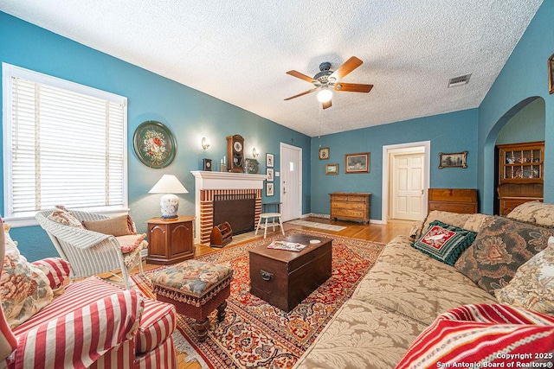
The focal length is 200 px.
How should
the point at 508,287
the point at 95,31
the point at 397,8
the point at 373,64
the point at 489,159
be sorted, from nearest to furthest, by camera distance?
the point at 508,287
the point at 397,8
the point at 95,31
the point at 373,64
the point at 489,159

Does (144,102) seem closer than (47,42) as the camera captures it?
No

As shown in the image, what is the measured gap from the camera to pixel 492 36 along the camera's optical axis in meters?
2.13

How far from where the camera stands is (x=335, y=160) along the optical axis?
6031 millimetres

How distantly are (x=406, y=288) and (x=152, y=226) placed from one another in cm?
281

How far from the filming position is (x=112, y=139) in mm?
2621

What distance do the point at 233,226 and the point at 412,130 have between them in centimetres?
477

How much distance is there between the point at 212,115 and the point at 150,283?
285 cm

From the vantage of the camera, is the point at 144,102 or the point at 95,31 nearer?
the point at 95,31

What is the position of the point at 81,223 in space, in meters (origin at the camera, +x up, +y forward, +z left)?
(-0.39, 2.03, 1.97)

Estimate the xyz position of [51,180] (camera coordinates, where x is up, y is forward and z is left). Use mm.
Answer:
(48, 2207, 2486)

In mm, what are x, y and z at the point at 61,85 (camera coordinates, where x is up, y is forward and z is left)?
(1110, 2232, 2408)

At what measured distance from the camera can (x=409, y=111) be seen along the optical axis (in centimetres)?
435

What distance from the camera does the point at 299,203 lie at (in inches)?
241

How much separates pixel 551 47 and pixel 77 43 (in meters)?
4.56

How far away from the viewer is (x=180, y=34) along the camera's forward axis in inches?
85.4

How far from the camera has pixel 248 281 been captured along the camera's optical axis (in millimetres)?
2098

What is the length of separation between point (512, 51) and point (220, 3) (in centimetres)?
330

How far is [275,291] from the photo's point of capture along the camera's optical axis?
5.44 ft

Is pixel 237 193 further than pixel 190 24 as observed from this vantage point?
Yes

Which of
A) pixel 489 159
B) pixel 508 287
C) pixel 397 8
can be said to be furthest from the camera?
pixel 489 159

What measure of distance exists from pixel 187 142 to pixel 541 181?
589 cm

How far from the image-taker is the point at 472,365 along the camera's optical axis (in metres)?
0.35
